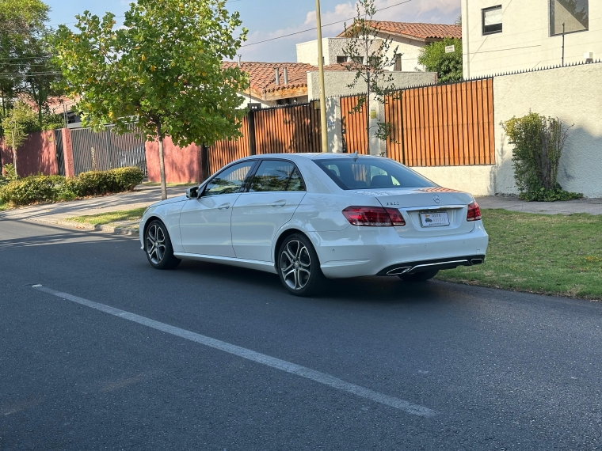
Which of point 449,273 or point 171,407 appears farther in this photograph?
point 449,273

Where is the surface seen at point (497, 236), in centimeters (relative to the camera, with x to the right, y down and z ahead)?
(291, 17, 1119)

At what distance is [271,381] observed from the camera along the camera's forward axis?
5062 millimetres

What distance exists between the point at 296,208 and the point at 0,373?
343 cm

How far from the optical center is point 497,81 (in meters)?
16.4

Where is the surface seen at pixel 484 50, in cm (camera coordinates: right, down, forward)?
(733, -701, 3017)

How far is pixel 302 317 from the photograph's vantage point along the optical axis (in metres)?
6.99

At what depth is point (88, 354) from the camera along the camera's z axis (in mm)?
5883

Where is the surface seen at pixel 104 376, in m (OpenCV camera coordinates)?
(-1.38, 1.06, 5.32)

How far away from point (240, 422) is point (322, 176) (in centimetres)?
393

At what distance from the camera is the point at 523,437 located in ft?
13.0

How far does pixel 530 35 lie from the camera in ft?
93.2

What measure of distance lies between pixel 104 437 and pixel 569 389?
9.28 ft

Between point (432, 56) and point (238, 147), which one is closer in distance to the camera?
point (238, 147)

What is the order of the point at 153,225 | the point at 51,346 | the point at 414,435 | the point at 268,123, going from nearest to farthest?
the point at 414,435 < the point at 51,346 < the point at 153,225 < the point at 268,123

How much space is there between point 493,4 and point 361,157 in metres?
23.4

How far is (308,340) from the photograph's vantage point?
6141 mm

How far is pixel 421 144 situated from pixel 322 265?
37.5 feet

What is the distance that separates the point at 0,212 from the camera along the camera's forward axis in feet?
74.1

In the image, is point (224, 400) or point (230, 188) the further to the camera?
point (230, 188)

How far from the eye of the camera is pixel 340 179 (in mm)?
7832

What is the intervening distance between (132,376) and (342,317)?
2298 mm

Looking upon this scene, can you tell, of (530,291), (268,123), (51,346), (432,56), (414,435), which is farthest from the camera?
(432,56)
